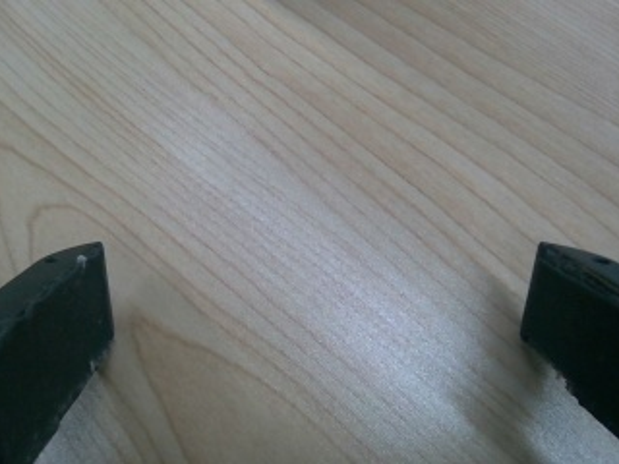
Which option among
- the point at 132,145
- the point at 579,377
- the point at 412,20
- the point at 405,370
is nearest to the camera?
the point at 579,377

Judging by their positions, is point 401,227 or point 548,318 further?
point 401,227

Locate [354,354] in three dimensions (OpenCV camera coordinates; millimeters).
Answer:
(10, 28, 97)

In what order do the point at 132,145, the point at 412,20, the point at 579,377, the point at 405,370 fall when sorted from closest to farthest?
the point at 579,377, the point at 405,370, the point at 132,145, the point at 412,20

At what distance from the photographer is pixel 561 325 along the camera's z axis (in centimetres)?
7.8

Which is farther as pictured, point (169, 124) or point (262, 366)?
point (169, 124)

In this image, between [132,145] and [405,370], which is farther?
[132,145]

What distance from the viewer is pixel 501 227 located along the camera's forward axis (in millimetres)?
113

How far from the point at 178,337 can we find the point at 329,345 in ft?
0.115

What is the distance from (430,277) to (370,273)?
15mm

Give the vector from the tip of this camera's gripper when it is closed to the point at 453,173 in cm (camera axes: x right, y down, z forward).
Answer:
(3.9, -2.3, 0.7)

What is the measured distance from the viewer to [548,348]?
0.082 m

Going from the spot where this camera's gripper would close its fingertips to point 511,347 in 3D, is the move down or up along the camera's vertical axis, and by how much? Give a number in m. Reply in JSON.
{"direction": "down", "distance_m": 0.020}

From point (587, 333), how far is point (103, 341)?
0.290 feet

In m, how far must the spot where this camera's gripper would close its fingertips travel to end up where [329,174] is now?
0.023

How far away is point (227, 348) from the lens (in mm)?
96

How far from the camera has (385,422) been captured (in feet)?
0.301

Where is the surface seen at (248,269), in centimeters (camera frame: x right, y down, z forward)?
(-1.5, 0.9, 10.4)

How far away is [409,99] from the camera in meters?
0.130

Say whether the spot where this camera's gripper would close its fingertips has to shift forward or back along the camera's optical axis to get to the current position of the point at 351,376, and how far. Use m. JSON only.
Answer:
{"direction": "back", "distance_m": 0.018}

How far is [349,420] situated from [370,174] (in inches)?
2.48

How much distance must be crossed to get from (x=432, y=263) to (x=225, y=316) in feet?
0.173

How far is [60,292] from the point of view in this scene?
0.065m

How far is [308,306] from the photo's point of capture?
0.101m

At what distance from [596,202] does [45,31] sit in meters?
0.177

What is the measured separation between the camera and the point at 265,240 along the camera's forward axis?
0.108m

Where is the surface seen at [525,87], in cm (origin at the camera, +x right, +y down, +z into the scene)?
(6.6, -4.5, 13.5)
